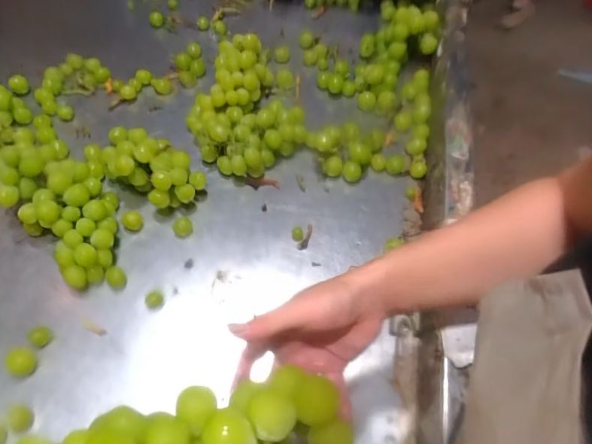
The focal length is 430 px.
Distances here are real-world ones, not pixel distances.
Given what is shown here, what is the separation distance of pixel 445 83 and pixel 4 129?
0.617m

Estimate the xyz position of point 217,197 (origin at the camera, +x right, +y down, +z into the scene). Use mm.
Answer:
(-109, -34, 592)

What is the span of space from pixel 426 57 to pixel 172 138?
1.440 ft

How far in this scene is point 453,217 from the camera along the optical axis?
0.490 metres

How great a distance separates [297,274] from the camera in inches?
21.08

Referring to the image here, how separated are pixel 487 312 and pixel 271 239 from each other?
1.135 feet

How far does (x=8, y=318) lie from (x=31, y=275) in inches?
2.25

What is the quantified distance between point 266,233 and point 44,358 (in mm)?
301

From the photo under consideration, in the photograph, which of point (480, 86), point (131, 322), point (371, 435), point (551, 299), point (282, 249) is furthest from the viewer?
point (480, 86)

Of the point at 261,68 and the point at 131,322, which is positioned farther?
the point at 261,68

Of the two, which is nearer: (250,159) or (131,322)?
(131,322)

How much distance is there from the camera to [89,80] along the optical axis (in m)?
0.715

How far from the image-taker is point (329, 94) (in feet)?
2.328

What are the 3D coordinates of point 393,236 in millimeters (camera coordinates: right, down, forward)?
(128, 19, 578)

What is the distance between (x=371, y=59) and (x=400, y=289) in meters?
0.550

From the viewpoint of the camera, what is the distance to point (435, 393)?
0.404 m

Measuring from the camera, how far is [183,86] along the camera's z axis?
69.5cm

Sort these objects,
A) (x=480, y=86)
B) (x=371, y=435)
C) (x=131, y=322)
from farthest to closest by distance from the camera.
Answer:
(x=480, y=86), (x=131, y=322), (x=371, y=435)

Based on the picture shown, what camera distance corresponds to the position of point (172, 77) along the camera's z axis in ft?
2.306

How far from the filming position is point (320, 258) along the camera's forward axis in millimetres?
548

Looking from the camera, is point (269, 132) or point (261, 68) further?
point (261, 68)

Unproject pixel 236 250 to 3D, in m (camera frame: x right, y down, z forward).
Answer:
(-0.077, 0.037, 0.553)

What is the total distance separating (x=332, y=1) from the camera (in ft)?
2.627
